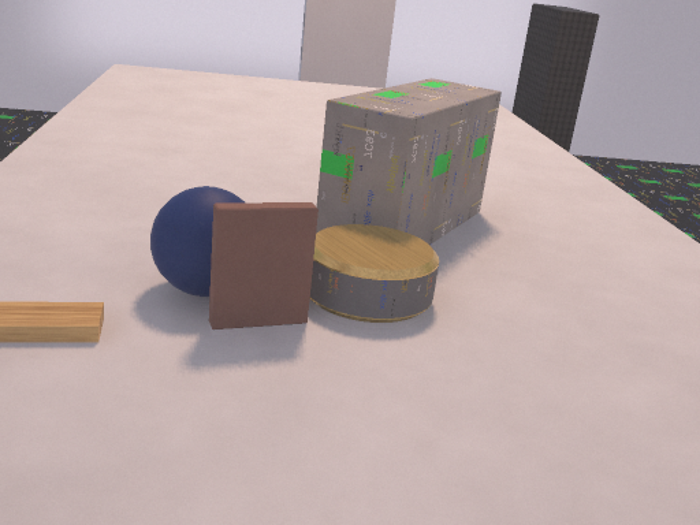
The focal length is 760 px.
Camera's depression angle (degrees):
22
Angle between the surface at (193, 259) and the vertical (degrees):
3
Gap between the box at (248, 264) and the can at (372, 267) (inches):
0.5
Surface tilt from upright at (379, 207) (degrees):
0
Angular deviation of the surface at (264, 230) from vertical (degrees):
0
